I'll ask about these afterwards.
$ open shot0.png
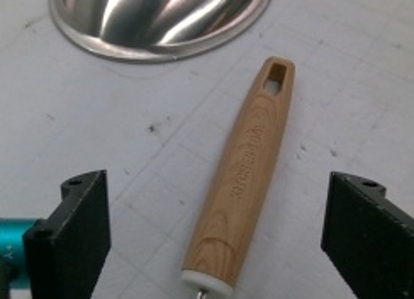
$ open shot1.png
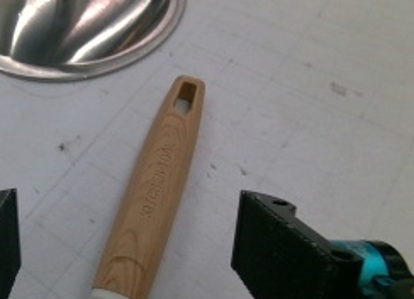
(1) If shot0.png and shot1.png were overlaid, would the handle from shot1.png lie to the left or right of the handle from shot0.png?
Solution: left
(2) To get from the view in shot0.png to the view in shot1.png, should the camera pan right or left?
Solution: right
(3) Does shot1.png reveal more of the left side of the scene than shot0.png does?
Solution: no
